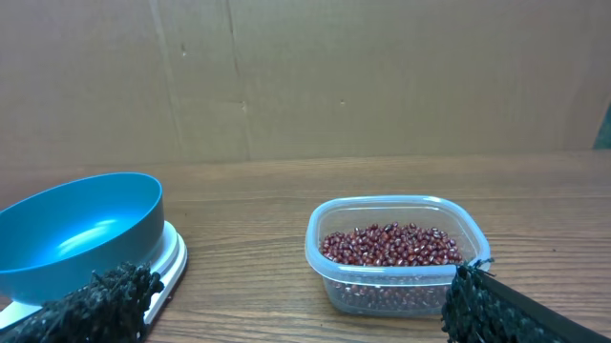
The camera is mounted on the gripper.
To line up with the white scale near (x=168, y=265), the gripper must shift left.
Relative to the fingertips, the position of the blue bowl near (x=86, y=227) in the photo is higher.
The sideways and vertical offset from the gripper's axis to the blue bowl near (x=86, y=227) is 27 cm left and 15 cm down.
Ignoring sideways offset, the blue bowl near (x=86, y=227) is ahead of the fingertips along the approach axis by 24 cm.
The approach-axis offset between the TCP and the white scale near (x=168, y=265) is 19 cm.
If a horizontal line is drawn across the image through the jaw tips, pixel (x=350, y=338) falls below it.
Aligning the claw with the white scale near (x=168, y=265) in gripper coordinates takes 15 cm left and 16 cm down.
